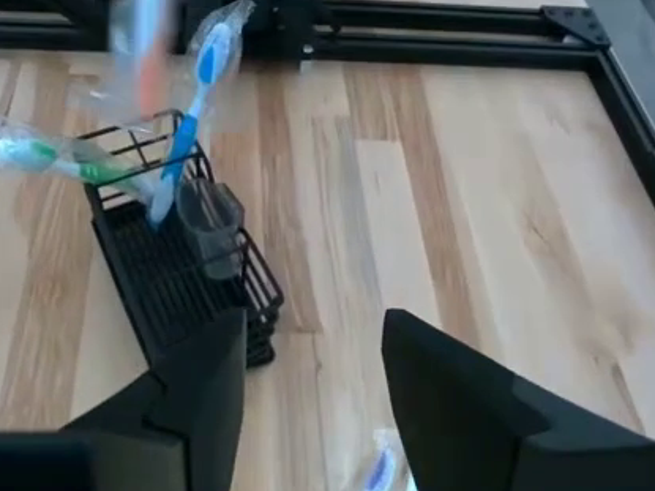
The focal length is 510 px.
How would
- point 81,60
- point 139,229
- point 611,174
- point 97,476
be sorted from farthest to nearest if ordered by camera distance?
point 611,174, point 81,60, point 139,229, point 97,476

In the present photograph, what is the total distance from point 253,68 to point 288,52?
3.7cm

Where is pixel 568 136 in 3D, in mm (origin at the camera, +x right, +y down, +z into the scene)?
(234, -107, 528)

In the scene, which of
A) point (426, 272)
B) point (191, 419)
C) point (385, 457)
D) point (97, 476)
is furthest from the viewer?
point (426, 272)

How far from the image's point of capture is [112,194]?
1.175 feet

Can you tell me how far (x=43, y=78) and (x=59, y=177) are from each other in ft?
0.392

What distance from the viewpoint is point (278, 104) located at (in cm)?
48.1

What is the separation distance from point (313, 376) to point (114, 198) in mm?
192

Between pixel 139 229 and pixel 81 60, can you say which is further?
pixel 81 60

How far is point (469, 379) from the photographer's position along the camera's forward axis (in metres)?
0.075

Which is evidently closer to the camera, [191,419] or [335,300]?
[191,419]

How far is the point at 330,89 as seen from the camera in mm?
504

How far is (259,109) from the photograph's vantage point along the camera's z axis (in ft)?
1.557

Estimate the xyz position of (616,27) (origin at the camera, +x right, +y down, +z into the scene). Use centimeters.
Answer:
(118.5, -90.2, 224.8)

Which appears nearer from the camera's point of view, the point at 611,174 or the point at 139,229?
the point at 139,229

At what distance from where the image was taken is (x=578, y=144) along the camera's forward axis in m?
0.525

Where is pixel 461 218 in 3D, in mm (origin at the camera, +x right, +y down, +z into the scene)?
(113, -23, 453)

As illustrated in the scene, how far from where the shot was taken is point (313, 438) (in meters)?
0.338

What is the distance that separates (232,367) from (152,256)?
1.015 feet

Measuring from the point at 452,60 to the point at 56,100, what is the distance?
39.5cm

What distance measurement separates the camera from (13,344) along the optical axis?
0.326m

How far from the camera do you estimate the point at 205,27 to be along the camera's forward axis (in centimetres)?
23.5

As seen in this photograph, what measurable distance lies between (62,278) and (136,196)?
90mm
